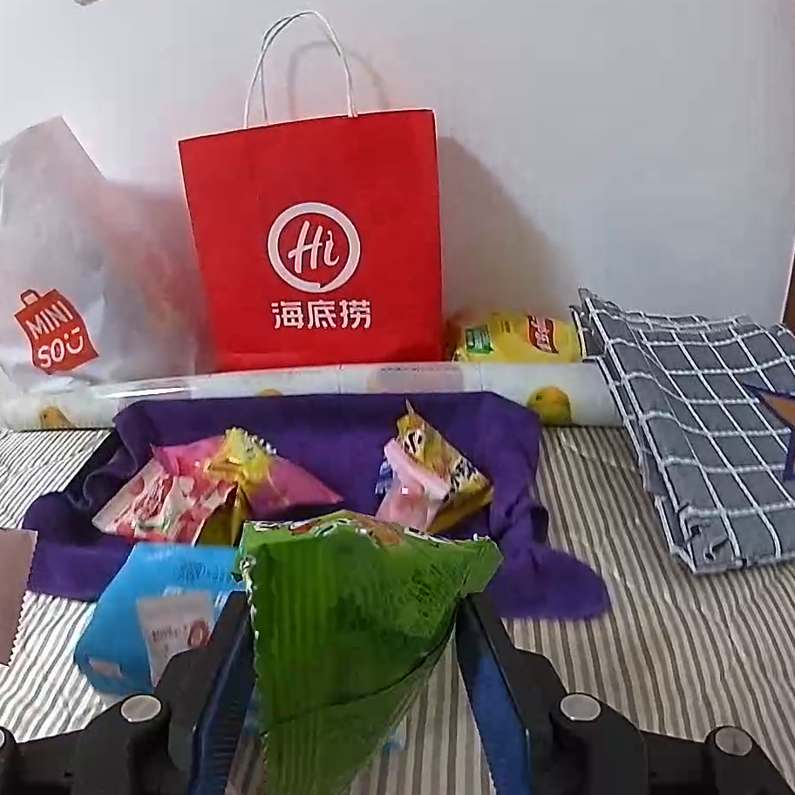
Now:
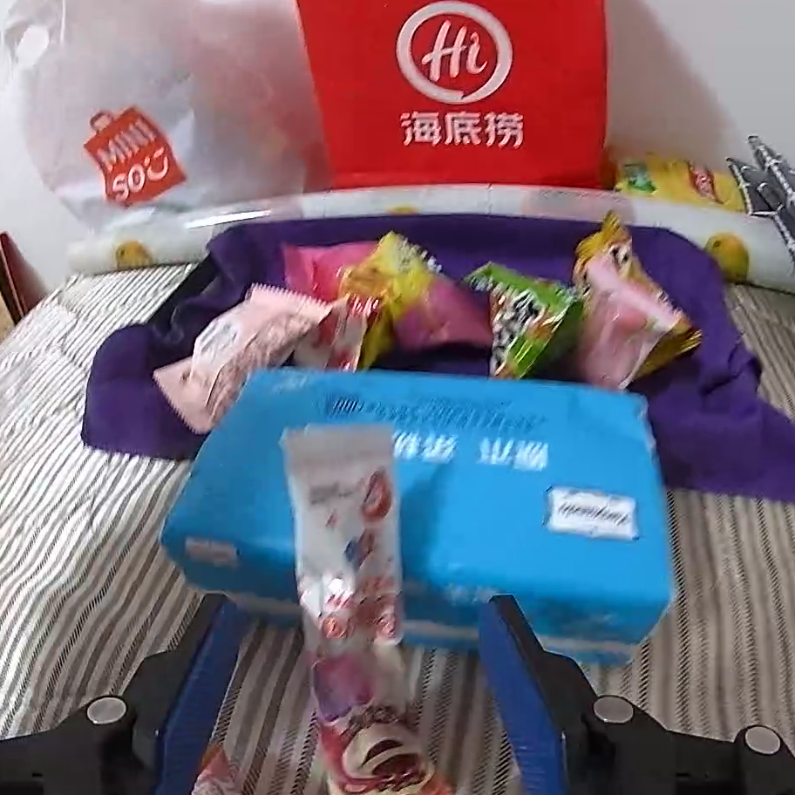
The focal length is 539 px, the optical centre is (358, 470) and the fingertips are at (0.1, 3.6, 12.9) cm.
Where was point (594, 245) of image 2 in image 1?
[404, 426]
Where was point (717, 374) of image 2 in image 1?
[500, 524]
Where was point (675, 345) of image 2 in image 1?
[473, 501]
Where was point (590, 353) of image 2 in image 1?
[389, 519]
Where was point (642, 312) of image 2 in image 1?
[422, 486]
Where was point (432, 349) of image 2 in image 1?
[280, 512]
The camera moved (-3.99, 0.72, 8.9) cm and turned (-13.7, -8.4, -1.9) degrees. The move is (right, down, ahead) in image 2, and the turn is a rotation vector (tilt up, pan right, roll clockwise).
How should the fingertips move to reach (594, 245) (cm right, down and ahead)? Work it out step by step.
In image 1: (404, 426)
Lens distortion: too large to triangulate
Estimated depth ≈ 24.0 cm
Right of the camera ≈ 12.2 cm
Down from the camera ≈ -11.6 cm
From the fingertips = (right, down, depth) − fingertips = (12.2, -11.6, 24.0) − (0.1, 3.6, 12.9) = (12.1, -15.2, 11.1) cm
Would the fingertips close on that exact spot? no
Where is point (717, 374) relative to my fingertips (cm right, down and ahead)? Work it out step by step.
In image 1: (500, 524)
Lens distortion: too large to triangulate
Estimated depth ≈ 21.2 cm
Right of the camera ≈ 17.2 cm
Down from the camera ≈ -4.6 cm
From the fingertips = (right, down, depth) − fingertips = (17.2, -4.6, 21.2) − (0.1, 3.6, 12.9) = (17.1, -8.2, 8.3) cm
Would the fingertips close on that exact spot? no
